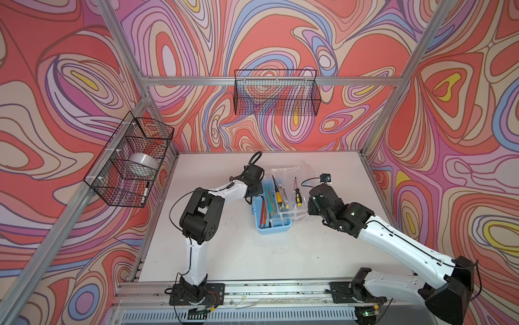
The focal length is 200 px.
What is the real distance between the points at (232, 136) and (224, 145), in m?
0.093
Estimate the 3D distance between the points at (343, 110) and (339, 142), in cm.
22.5
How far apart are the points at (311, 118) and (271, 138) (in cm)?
26.0
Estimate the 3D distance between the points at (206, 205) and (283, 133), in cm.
74.9
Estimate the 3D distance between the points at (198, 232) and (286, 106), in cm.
79.3
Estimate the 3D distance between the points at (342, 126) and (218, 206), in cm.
93.1
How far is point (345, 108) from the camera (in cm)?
106.4
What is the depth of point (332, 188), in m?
0.572
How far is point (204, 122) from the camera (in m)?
1.122
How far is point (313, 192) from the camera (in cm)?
58.7
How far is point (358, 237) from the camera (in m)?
0.530
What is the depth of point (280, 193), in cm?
86.3
